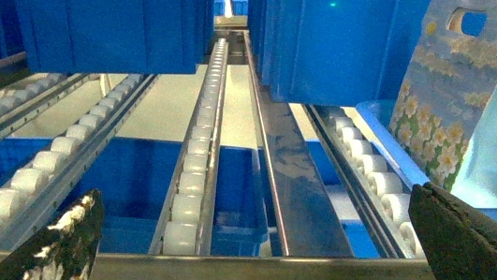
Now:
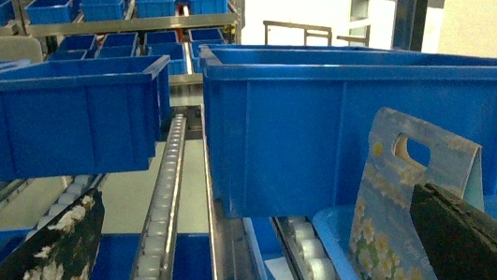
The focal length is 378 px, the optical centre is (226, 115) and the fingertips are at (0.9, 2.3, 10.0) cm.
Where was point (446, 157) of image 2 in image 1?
out of view
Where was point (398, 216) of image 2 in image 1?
[444, 85]
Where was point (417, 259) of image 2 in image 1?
[459, 114]
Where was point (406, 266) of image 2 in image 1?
[447, 124]
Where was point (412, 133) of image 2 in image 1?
[470, 5]
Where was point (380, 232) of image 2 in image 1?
[423, 104]
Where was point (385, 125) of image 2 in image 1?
[441, 4]
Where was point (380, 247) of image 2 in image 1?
[422, 117]
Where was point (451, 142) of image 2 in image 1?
out of view
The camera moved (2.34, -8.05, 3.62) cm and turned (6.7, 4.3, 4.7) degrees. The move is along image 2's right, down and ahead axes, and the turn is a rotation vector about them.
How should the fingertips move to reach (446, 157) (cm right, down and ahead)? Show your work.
In image 1: out of view, so can't triangulate
Depth by eye: about 23.9 cm
Right of the camera: about 14.1 cm
Down from the camera: about 2.7 cm
Offset = (right, down, depth) - fingertips = (14.1, 2.7, 23.9) - (0.9, 2.3, 10.0) = (13.2, 0.4, 13.9) cm
Between the fingers? no
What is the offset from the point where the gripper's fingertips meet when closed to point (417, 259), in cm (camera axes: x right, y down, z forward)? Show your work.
In image 1: (459, 114)
Lens distortion: small
With the camera's turn undone = (459, 114) rotated by (-6.7, -4.3, -4.7) degrees = (423, 140)
Disparity in y = 140 - 259 = -119 px
Pixels from centre = 140 - 115 = 25 px
Depth = (focal length * move down - pixels from centre * move ahead) / disparity = (378 * (-8.05) - 25 * 3.62) / (-119) = (-3042.9 - 90.5) / (-119) = -3133.4 / (-119) = 26.3 cm
Right of the camera: about 13.5 cm
Down from the camera: about 10.2 cm
Offset = (right, down, depth) - fingertips = (13.5, 10.2, 26.3) - (0.9, 2.3, 10.0) = (12.6, 7.9, 16.3) cm
Between the fingers? no
